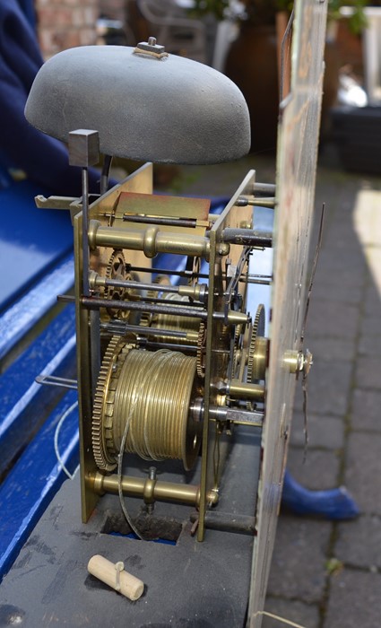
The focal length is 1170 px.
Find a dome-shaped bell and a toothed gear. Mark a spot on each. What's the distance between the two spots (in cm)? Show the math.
Dome-shaped bell: pixel (142, 105), depth ≈ 56.7 cm
Toothed gear: pixel (108, 404), depth ≈ 58.2 cm
Difference in the image plane ≈ 14.7 cm
Depth difference = 58.2 - 56.7 = 1.5 cm
Distance = sqrt(difference in the image plane^2 + depth difference^2) = sqrt(14.7^2 + 1.5^2) = 14.8 cm
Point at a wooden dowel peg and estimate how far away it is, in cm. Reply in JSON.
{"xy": [116, 577], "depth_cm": 55.4}
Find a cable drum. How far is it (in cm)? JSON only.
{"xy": [152, 406], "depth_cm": 58.0}
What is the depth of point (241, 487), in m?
0.637
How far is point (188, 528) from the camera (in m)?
0.601
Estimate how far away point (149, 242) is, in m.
0.558
